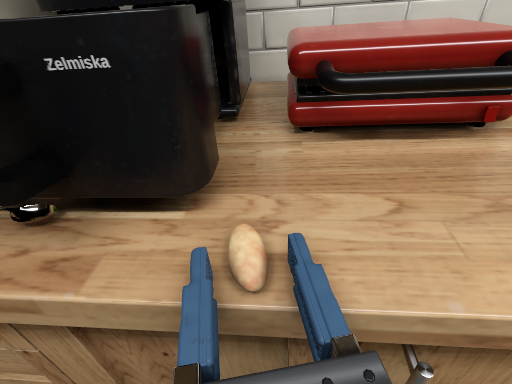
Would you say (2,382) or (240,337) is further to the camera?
(2,382)

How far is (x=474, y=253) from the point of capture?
208 mm

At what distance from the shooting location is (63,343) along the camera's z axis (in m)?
0.334

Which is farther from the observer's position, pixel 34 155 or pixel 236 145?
pixel 236 145

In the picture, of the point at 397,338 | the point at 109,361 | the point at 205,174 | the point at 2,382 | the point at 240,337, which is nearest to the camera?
the point at 397,338

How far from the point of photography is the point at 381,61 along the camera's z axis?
332mm

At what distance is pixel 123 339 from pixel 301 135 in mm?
354

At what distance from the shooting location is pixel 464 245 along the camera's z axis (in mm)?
215

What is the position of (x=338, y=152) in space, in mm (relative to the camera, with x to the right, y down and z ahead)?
(106, -51, 352)

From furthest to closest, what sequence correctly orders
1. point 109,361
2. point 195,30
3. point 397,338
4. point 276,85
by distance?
point 276,85, point 109,361, point 195,30, point 397,338

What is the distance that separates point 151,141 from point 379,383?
0.204 m

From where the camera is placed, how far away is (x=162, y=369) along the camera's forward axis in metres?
0.375

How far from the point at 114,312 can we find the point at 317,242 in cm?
16.5

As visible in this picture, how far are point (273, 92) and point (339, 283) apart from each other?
1.588 feet

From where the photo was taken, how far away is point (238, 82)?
0.442 meters

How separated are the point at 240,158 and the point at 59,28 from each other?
0.219 m

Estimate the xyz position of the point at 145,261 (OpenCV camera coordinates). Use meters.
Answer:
(-0.090, 0.057, 0.223)

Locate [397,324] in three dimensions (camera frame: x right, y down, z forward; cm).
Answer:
(9.4, 8.8, 18.1)

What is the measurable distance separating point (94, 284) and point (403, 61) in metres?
0.397

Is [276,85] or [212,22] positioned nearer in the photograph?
[212,22]

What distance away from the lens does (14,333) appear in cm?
32.9

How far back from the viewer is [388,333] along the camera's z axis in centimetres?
18.8

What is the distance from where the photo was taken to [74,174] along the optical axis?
239mm
